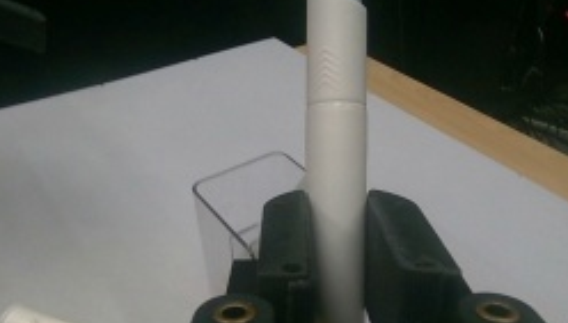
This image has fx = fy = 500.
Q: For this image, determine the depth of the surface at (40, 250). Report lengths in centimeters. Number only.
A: 37.0
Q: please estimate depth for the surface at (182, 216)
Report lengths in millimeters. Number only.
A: 406
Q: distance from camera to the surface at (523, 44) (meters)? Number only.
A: 1.877
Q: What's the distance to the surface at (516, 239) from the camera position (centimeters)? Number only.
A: 38.6
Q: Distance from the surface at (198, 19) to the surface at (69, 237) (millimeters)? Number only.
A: 764
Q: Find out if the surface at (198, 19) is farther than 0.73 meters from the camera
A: yes
